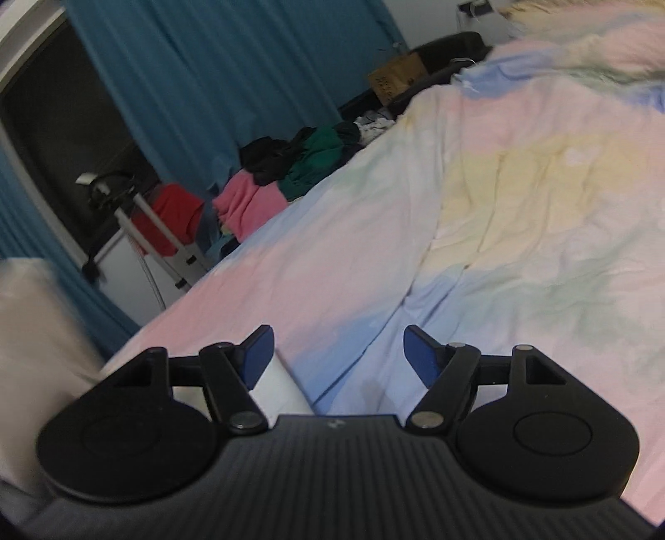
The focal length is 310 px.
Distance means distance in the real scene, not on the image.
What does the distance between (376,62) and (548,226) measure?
5.397ft

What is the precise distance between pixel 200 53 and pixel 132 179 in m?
0.749

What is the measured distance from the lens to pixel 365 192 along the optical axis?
0.535 meters

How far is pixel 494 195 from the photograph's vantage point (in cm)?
36.3

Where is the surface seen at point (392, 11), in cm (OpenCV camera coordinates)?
(32.0, -147.1, 135.5)

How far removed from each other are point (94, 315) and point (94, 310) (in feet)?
0.127

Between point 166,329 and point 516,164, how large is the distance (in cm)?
69.5

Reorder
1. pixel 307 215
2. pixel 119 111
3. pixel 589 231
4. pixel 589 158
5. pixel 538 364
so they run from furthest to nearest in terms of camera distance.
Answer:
pixel 119 111 > pixel 307 215 > pixel 589 158 > pixel 589 231 > pixel 538 364

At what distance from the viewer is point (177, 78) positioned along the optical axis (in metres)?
1.233

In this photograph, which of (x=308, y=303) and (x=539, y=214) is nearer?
(x=539, y=214)

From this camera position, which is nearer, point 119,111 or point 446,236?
point 446,236

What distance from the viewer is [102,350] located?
152.6 centimetres

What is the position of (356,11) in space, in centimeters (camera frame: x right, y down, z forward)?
(10.5, -143.4, 134.0)

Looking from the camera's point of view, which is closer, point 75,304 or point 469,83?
point 469,83

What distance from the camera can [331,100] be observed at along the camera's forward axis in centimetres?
150.0

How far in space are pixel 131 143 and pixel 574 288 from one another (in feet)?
6.360

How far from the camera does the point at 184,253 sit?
4.280 ft

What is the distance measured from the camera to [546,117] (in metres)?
0.401

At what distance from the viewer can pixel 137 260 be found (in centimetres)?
156.2

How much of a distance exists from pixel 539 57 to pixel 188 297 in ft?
3.330

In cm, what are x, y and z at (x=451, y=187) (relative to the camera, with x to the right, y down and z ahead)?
(16.6, -11.1, 42.4)

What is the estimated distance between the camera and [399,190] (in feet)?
1.596

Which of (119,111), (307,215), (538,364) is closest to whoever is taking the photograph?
(538,364)
